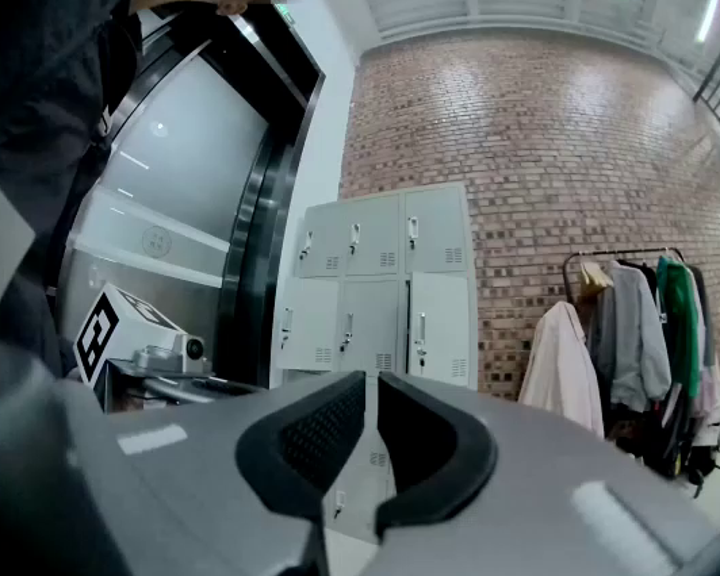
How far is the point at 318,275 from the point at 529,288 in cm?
122.0

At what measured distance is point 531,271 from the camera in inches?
39.54

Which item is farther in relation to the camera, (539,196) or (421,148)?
(421,148)

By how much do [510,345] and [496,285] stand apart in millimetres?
361

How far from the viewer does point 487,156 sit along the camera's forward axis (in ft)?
3.934

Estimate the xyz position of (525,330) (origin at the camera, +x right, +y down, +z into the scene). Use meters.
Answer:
(0.949, 0.267, 0.975)

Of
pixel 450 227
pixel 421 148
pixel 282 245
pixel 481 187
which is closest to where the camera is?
pixel 450 227

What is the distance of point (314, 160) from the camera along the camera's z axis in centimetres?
131.6

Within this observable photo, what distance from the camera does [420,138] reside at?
1.446 m

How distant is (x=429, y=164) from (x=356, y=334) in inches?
54.29

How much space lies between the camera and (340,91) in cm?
164.8

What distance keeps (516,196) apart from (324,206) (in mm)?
1281

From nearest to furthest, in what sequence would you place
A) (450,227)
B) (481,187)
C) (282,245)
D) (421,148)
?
(450,227) → (282,245) → (481,187) → (421,148)

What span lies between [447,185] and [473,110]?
132.9 cm

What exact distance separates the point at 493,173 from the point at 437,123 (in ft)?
2.408

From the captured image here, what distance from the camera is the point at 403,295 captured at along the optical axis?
861 millimetres

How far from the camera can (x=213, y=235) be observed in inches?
34.91

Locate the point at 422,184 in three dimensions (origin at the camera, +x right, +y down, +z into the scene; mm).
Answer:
(469, -771, 1368)

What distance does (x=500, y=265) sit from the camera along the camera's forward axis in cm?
108.6

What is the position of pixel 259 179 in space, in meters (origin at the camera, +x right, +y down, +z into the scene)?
(-0.637, -0.664, 1.102)

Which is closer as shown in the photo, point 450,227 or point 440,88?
point 450,227

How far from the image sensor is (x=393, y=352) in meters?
0.838

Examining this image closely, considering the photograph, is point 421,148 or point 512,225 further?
point 421,148
